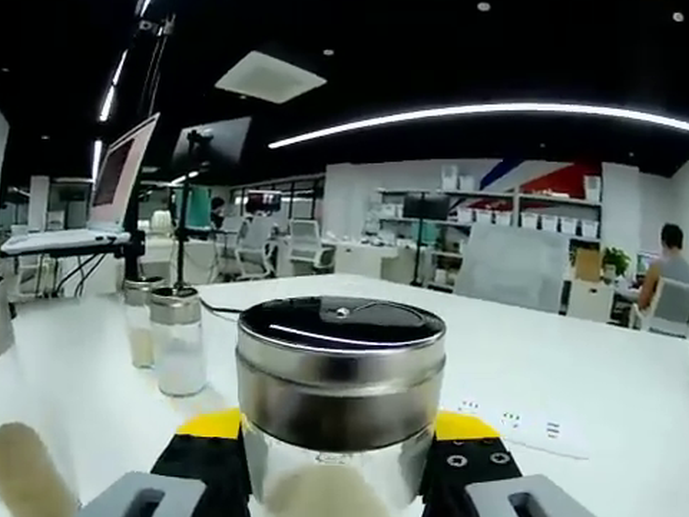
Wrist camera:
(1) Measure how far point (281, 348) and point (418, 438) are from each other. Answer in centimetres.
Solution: 4.5 centimetres
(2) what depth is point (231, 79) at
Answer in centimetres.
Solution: 274.2 centimetres
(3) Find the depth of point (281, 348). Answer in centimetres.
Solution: 6.4 centimetres
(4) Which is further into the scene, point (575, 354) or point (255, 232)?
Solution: Point (255, 232)
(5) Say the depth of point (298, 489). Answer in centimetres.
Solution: 6.3 centimetres
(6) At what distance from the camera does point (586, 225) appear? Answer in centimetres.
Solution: 341.4 centimetres
